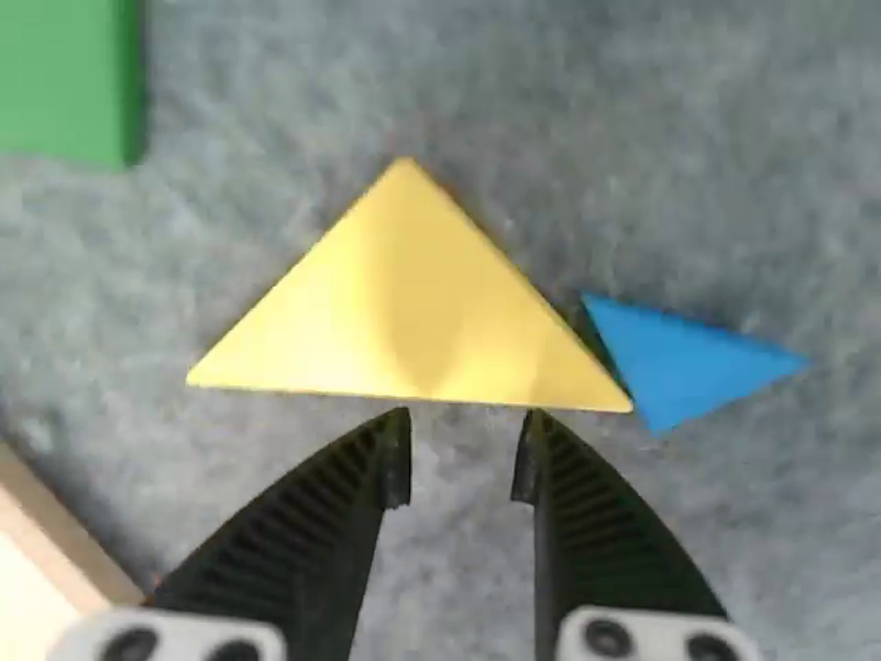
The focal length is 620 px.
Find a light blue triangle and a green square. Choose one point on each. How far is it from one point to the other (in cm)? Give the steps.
Light blue triangle: pixel (682, 361), depth: about 12.9 cm
Green square: pixel (69, 75), depth: about 11.4 cm
Gap in the image plane: about 12.9 cm
Depth gap = 12.9 - 11.4 = 1.5 cm
Total distance = sqrt(gap in the image plane^2 + depth gap^2) = sqrt(12.9^2 + 1.5^2) = 13.0 cm
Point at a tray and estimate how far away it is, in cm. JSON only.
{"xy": [48, 550], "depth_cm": 14.8}
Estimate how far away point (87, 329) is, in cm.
14.3
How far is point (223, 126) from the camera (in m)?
0.125
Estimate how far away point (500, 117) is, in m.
0.121
